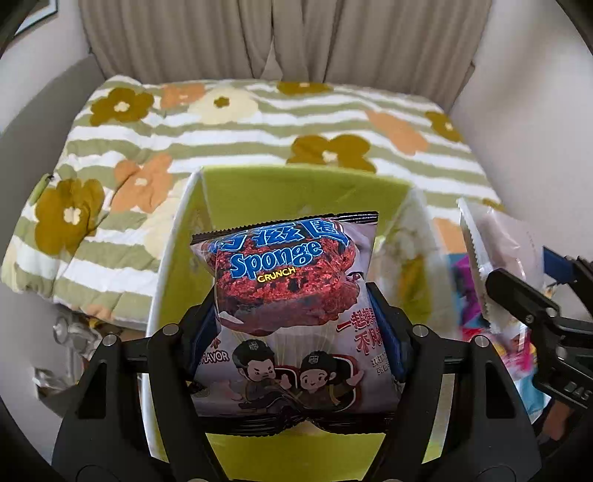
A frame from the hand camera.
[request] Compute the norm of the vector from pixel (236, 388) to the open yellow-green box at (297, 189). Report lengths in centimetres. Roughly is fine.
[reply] about 22 centimetres
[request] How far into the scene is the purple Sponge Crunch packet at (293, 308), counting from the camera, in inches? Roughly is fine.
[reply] about 3 inches
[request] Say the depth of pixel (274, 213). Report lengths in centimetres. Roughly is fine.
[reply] about 28 centimetres
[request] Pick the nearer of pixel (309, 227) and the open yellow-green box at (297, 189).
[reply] pixel (309, 227)
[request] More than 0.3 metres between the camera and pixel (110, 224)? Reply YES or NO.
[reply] YES
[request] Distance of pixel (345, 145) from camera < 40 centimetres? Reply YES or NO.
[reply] NO
